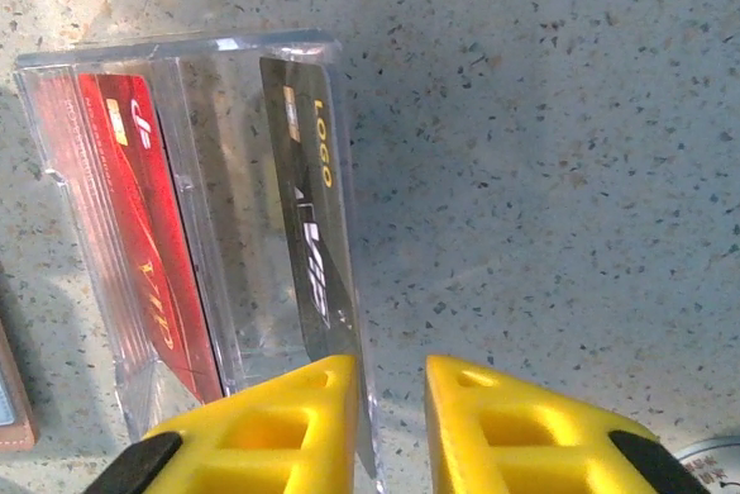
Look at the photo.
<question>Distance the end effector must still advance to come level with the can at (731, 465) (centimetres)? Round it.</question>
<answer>5 cm</answer>
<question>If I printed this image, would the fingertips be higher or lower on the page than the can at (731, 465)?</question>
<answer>higher</answer>
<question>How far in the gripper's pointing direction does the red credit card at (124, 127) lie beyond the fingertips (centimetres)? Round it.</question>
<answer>4 cm</answer>
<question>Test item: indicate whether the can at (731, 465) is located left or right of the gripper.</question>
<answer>right</answer>
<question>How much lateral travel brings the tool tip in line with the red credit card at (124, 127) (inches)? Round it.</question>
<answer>left 2 in</answer>
